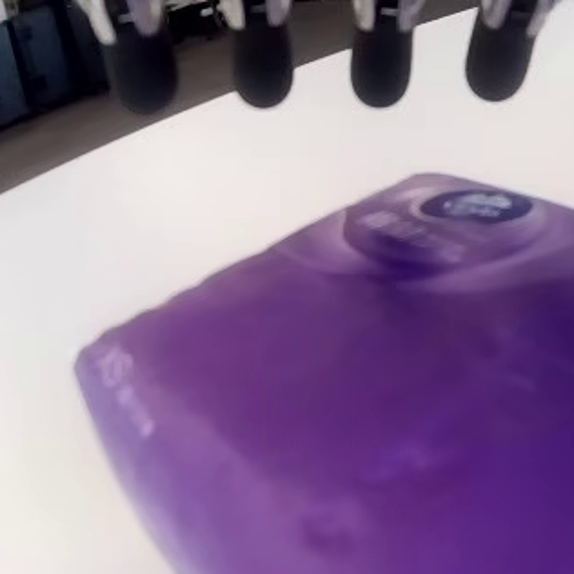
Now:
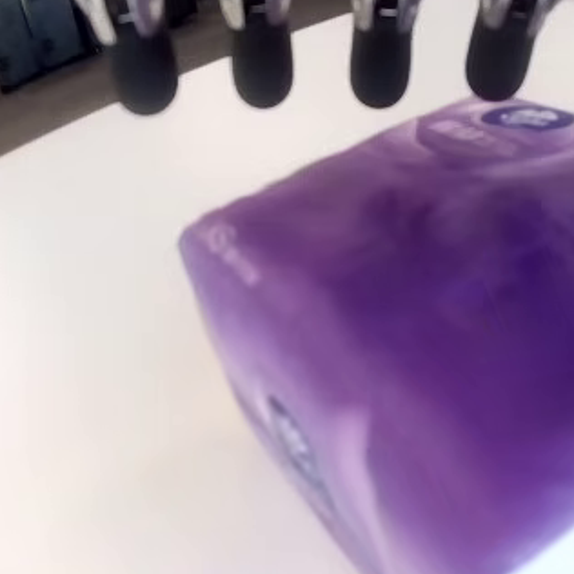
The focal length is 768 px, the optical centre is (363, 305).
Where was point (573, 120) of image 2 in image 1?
[529, 207]
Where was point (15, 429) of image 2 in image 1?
out of view
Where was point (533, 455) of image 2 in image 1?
out of view
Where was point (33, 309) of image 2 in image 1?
out of view
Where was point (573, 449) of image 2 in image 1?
out of view
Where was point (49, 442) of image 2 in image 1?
out of view
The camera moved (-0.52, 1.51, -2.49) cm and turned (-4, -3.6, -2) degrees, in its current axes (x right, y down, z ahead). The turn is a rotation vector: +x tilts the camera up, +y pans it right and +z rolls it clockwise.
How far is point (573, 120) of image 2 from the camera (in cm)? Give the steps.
Same point in image 1: (529, 207)
Lens distortion: too large to triangulate
Depth ≈ 16.4 cm
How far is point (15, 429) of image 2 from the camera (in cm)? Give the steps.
Same point in image 1: out of view, so can't triangulate
Depth ≈ 23.3 cm
